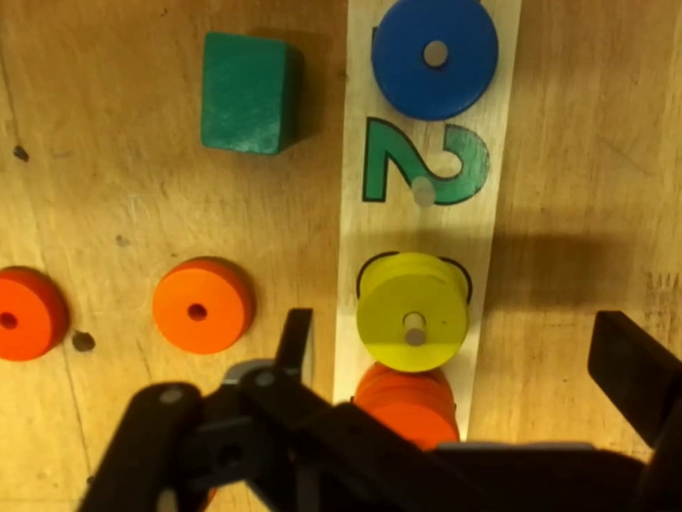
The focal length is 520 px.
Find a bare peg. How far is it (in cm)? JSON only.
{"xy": [423, 192], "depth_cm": 18.5}
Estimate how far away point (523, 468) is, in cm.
9.0
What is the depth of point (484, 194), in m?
0.186
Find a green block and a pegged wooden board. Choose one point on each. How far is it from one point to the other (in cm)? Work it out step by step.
Green block: at (241, 96), depth ≈ 14.8 cm
Pegged wooden board: at (412, 231), depth ≈ 19.1 cm
Gap in the image plane ≈ 6.4 cm
Depth gap = 19.1 - 14.8 = 4.3 cm
Total distance = sqrt(gap in the image plane^2 + depth gap^2) = sqrt(6.4^2 + 4.3^2) = 7.7 cm
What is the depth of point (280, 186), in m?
0.190
